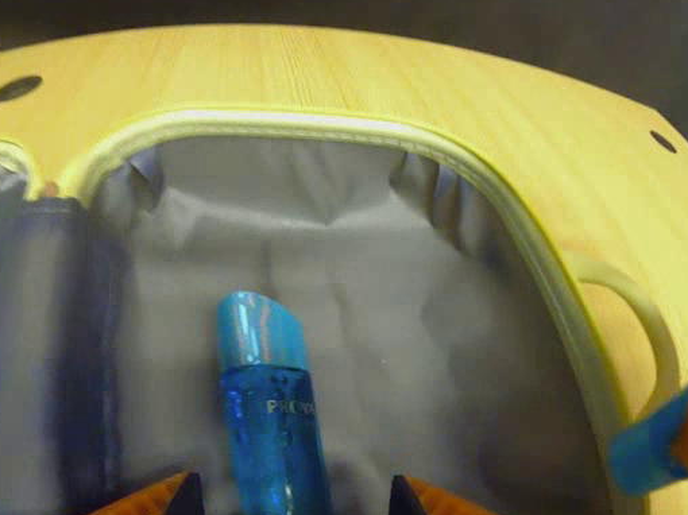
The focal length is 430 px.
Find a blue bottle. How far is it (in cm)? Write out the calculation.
Position in the image: (265, 363)
Opposite edges: (231, 453), (318, 439)
Span in the image = √((318 - 231)² + (453 - 439)²) = 88 px
Actual span ≈ 3.5 cm
Depth = focal length · actual span / span in the image = 430 · 3.5 / 88 = 17.1 cm
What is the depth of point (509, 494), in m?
0.17
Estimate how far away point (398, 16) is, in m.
0.41
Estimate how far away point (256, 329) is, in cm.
18.0
